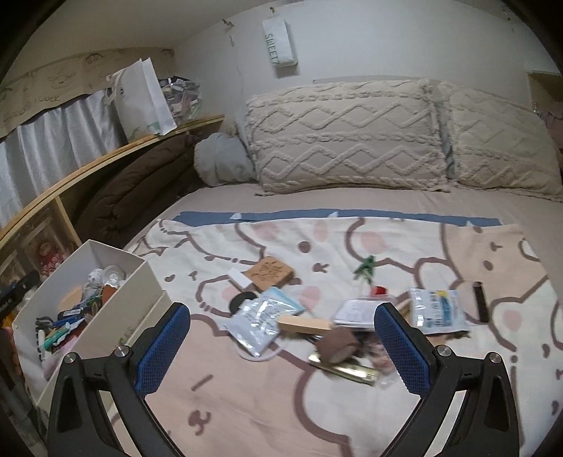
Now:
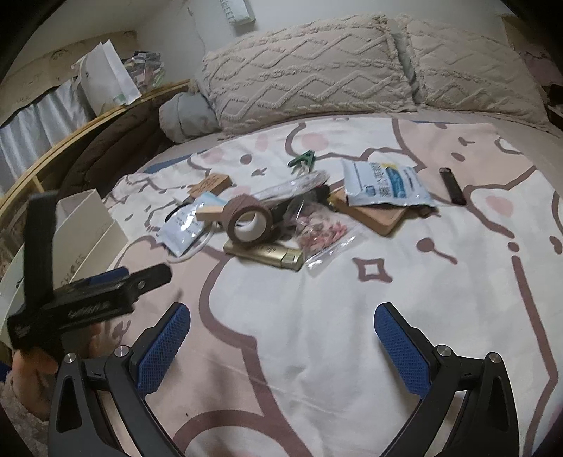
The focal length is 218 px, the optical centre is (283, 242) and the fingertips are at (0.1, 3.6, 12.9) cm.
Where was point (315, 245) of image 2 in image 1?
[388, 368]
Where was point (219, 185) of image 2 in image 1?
[284, 278]
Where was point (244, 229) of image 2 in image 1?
[336, 355]
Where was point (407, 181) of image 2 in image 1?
[453, 310]
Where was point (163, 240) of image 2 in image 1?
[229, 330]
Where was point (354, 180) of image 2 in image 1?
[418, 313]
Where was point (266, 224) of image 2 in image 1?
[353, 350]
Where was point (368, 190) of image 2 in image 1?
[428, 322]
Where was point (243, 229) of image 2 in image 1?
[335, 355]
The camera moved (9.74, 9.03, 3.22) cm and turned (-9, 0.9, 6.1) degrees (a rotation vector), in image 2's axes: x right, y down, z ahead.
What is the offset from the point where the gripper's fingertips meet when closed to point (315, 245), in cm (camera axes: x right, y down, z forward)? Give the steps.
Same point in image 1: (388, 368)
Lens distortion: too large to triangulate
Depth ≈ 17.4 cm
Right of the camera = (x - centre x) × depth / focal length = (315 - 283) × 17.4 / 218 = 2.6 cm
Down from the camera = (y - centre y) × depth / focal length = (245 - 242) × 17.4 / 218 = 0.2 cm
Offset = (right, down, depth) - fingertips = (2.6, 0.2, 17.4) - (0.1, 3.6, 12.9) = (2.5, -3.4, 4.5) cm
Would closing now pinch that exact spot? no
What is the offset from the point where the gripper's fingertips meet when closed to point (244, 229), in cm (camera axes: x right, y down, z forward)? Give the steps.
Same point in image 1: (336, 355)
Lens distortion: too large to triangulate
Depth ≈ 18.6 cm
Right of the camera = (x - centre x) × depth / focal length = (244 - 283) × 18.6 / 218 = -3.3 cm
Down from the camera = (y - centre y) × depth / focal length = (229 - 242) × 18.6 / 218 = -1.1 cm
Offset = (right, down, depth) - fingertips = (-3.3, -1.1, 18.6) - (0.1, 3.6, 12.9) = (-3.4, -4.7, 5.7) cm
Would closing now pinch that exact spot? no
